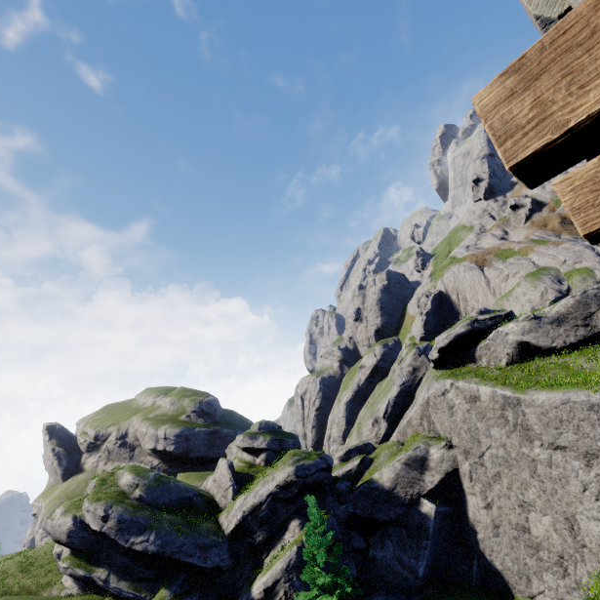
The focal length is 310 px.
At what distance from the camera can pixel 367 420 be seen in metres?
45.6

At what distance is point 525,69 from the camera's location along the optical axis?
1.49m

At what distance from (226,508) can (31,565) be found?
23.9 m

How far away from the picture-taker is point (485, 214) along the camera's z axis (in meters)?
78.7

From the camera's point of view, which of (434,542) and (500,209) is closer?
(434,542)

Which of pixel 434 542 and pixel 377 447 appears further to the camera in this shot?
pixel 377 447

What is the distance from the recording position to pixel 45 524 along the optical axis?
46766mm

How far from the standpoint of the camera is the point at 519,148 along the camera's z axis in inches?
57.8

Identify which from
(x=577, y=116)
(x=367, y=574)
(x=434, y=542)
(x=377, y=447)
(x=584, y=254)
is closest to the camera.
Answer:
(x=577, y=116)

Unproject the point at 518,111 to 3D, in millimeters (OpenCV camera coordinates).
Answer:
(1028, -883, 1490)

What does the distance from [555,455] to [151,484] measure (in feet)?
117

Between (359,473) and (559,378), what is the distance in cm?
2251

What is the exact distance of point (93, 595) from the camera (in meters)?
27.3

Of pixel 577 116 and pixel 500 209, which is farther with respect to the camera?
pixel 500 209

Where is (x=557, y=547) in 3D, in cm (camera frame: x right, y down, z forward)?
(1871, 1807, 2251)

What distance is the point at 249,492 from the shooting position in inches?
1182

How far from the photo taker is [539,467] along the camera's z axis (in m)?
23.0

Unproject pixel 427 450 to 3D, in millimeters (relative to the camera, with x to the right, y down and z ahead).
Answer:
(13117, 15520, 31914)

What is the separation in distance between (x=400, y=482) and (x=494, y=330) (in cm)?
1896

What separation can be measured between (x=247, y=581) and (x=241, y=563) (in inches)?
76.3

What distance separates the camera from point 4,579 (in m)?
32.0

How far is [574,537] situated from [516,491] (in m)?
4.18

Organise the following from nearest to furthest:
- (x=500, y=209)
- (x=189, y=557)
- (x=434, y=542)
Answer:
1. (x=189, y=557)
2. (x=434, y=542)
3. (x=500, y=209)
